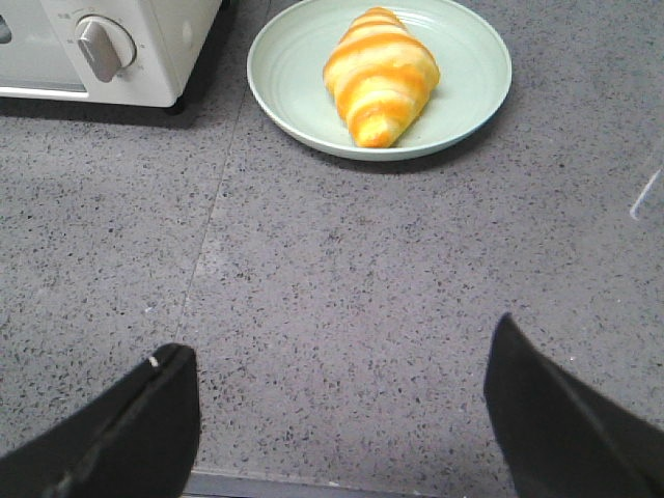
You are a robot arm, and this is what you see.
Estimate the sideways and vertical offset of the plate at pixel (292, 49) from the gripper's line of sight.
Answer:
To aim the arm at the plate, jog it 1.4in to the left and 2.7in up.
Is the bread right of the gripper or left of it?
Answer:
From the hand's current position, the bread is to the right.
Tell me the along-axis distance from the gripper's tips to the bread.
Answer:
In the gripper's forward direction, the gap from the tips to the bread measures 10.5in.
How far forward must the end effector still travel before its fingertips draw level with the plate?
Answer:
Projected onto the approach axis, the distance from the fingertips to the plate comes to 13.7in.
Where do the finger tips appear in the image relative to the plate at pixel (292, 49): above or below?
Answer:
In the image, the finger tips are below the plate at pixel (292, 49).
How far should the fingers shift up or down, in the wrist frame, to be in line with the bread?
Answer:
Viewed through the wrist-mounted camera, the bread is displaced vertically from the gripper's boresight by 2.0in up.
